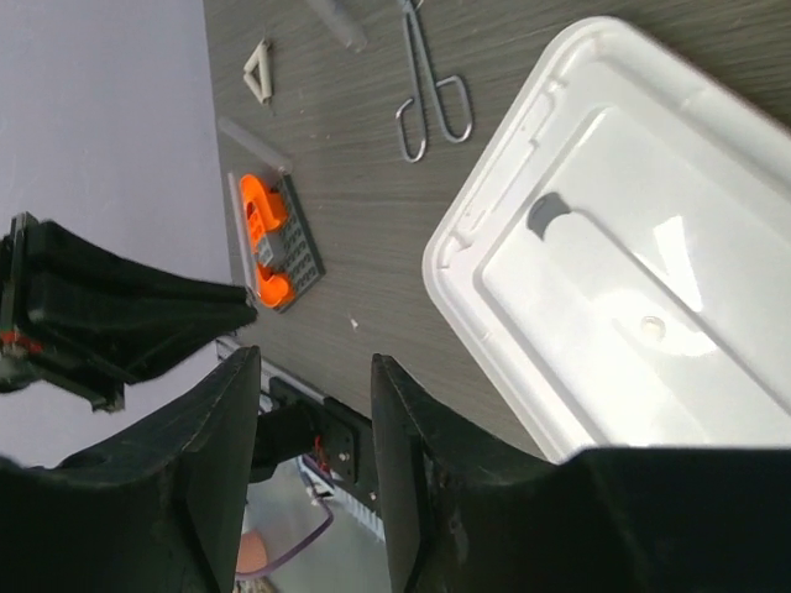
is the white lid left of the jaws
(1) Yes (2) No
2
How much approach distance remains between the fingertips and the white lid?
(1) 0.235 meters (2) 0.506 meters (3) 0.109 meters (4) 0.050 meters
3
